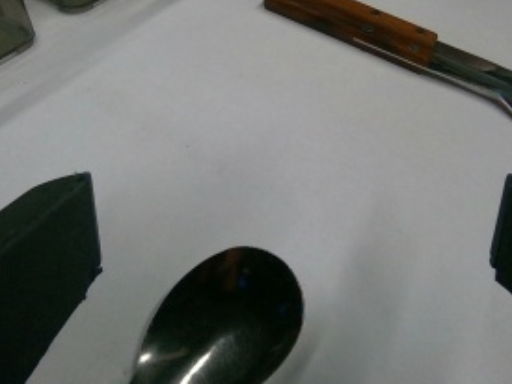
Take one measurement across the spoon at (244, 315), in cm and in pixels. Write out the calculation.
Actual size ≈ 4.1 cm
Edges: (155, 315), (302, 315)
Size in pixels = 302 − 155 = 147 px
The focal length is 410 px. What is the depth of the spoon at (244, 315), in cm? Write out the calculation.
Depth = focal length × actual size ÷ size in pixels = 410 × 4.1 ÷ 147 = 11.4 cm
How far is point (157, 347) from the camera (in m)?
0.107
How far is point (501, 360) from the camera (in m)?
0.127
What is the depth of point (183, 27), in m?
0.218
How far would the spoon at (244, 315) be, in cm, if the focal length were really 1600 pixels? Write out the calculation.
Depth = focal length × actual size ÷ size in pixels = 1600 × 4.1 ÷ 147 = 44.6 cm
